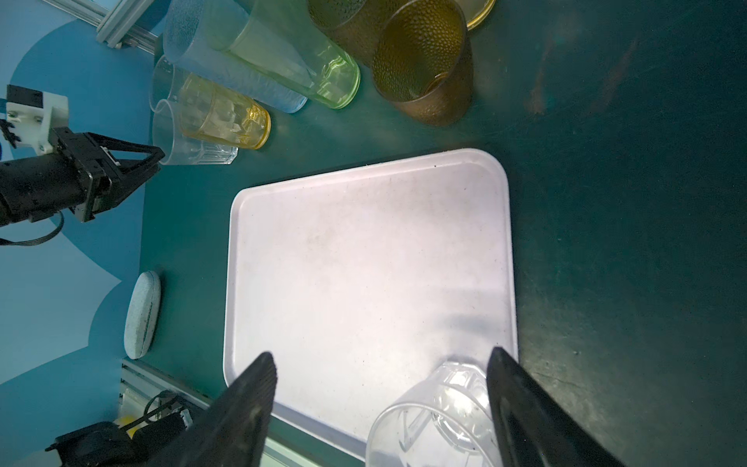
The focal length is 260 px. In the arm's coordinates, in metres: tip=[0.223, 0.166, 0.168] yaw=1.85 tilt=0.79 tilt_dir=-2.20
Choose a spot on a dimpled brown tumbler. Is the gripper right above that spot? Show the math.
Dimpled brown tumbler: pixel (421, 65)
Spot straight below the gripper: (468, 298)
Error right in the image ≈ -0.025 m
Error up in the image ≈ 0.195 m
Image right, in the arm's axes = (cos(yaw), sin(yaw)) = (cos(1.85), sin(1.85)) = (-0.276, 0.961)
Image up, in the arm's axes = (-sin(yaw), cos(yaw)) = (-0.961, -0.276)
Move = error right · image right + error up · image up = -0.025 · (-0.276, 0.961) + 0.195 · (-0.961, -0.276) = (-0.180, -0.078) m
New position = tip + move = (0.223, 0.166) + (-0.180, -0.078) = (0.043, 0.088) m
Distance to move = √((-0.180)² + (-0.078)²) = 0.196 m
Lined up (within 0.02 m)? 0.196 ≥ 0.02, so no
